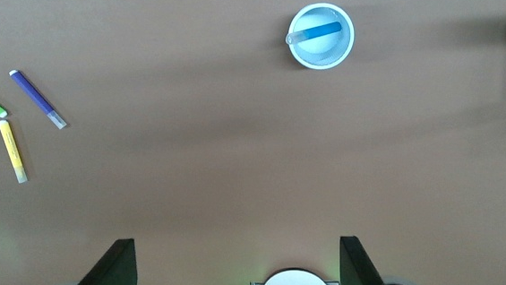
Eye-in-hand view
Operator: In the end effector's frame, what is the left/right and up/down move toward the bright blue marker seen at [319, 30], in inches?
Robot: right: 4.0 inches and up: 5.8 inches
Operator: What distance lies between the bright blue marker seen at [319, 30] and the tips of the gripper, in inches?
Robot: 16.3 inches
